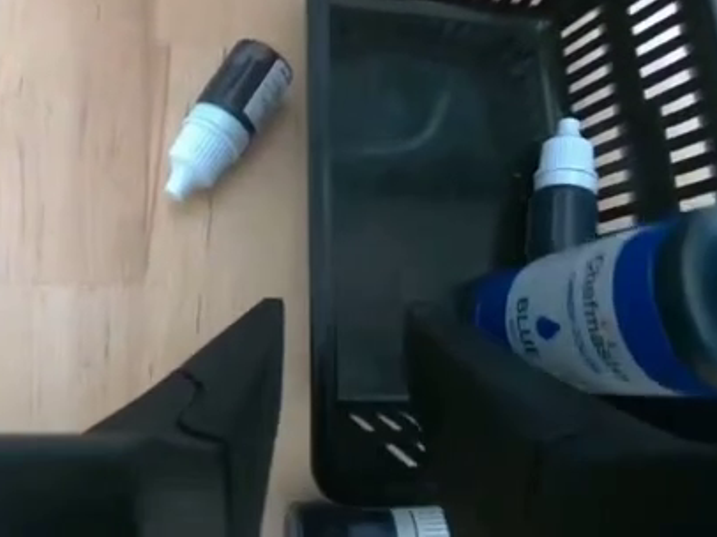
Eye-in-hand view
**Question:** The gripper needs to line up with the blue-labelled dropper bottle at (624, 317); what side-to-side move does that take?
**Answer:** Estimate: 2.0 inches to the right.

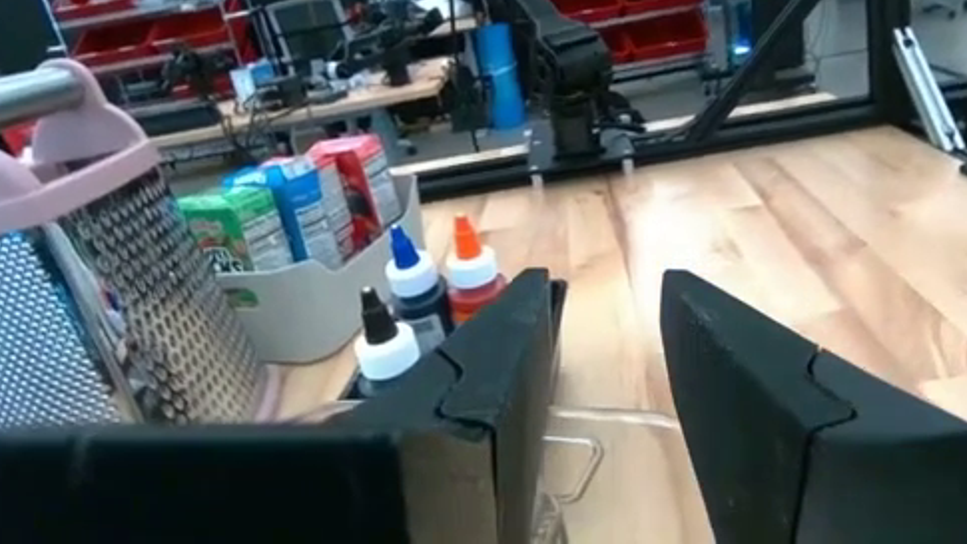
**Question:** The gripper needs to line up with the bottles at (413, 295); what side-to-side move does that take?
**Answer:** Estimate: 3.5 inches to the left.

